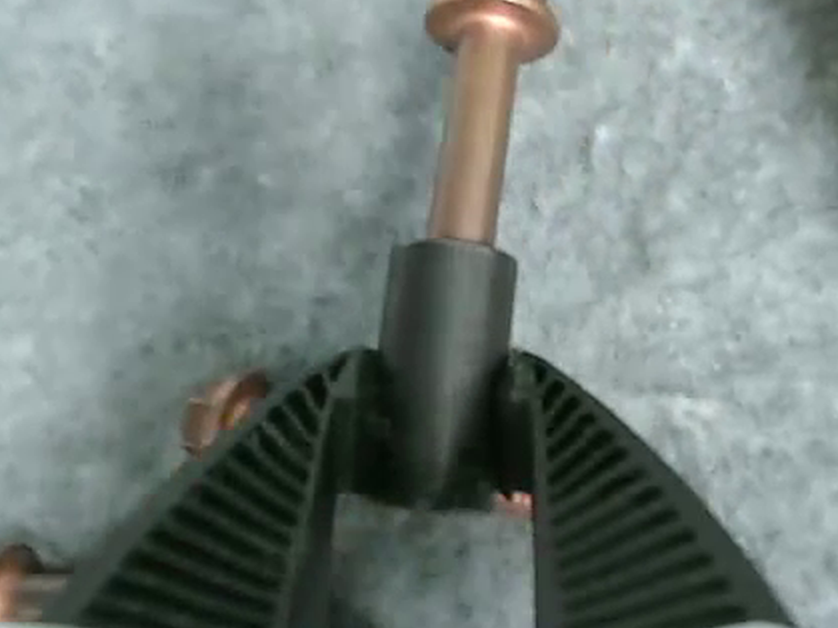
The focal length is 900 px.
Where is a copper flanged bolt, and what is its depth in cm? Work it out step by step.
Position in the image: (225, 401)
Opposite edges: (182, 436), (259, 373)
Size in the image = sqrt((259 - 182)^2 + (436 - 373)^2) = 99 px
Actual size: about 1.7 cm
Distance = focal length * actual size / size in the image = 900 * 1.7 / 99 = 15.5 cm
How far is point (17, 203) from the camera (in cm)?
20.2
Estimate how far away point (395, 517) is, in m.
0.159
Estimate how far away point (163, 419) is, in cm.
17.8
